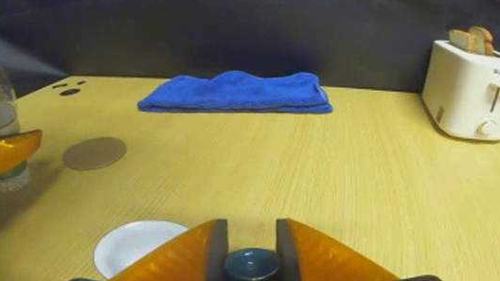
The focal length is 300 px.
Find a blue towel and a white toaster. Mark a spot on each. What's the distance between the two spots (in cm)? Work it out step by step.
Blue towel: at (241, 92), depth ≈ 60.4 cm
White toaster: at (473, 92), depth ≈ 36.9 cm
Offset across the image ≈ 35.5 cm
Depth offset = 60.4 - 36.9 = 23.5 cm
Distance = √(offset across the image² + depth offset²) = √(35.5² + 23.5²) = 42.6 cm
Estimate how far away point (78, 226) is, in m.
0.281
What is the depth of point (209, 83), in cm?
65.7
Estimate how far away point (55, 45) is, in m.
0.735
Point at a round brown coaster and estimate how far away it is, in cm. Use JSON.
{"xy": [94, 153], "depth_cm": 42.9}
